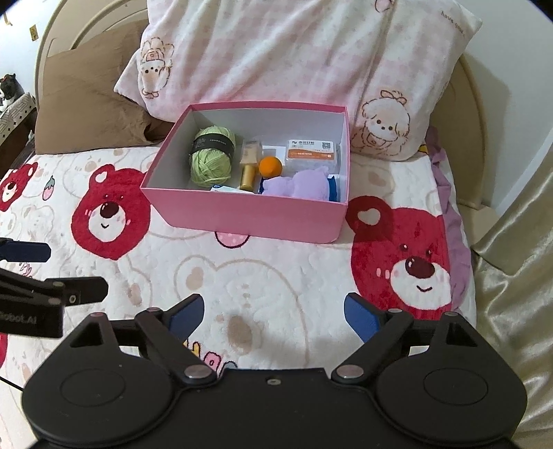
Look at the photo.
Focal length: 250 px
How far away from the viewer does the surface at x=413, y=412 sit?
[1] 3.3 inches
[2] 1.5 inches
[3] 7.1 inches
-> [2] 1.5 inches
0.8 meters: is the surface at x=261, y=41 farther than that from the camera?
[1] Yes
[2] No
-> [2] No
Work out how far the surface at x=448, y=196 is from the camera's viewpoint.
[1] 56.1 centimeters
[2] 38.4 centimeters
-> [2] 38.4 centimeters
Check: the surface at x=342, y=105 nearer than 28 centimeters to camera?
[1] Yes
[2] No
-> [2] No
